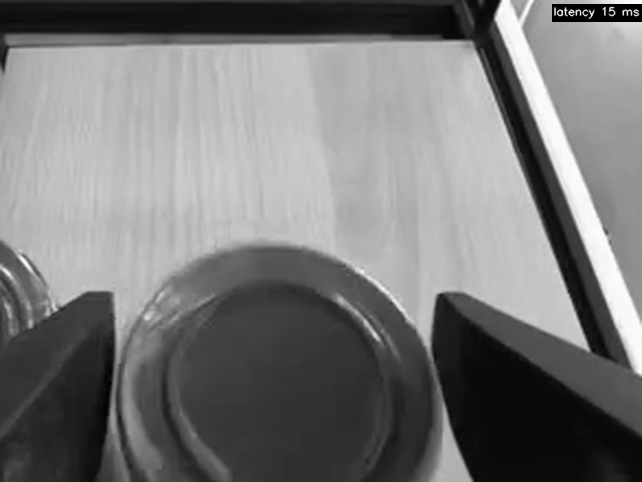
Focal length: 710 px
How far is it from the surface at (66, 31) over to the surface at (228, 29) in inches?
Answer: Best guess: 3.3 in.
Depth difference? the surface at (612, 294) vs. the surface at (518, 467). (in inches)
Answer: 7.6 in.
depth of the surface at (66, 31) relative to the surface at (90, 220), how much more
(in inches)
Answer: About 4.2 in further away.
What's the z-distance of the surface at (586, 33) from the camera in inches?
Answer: That's 64.9 in.
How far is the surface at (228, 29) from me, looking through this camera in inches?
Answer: Looks like 13.7 in.
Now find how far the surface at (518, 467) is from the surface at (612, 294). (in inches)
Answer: The distance is about 8.3 in.
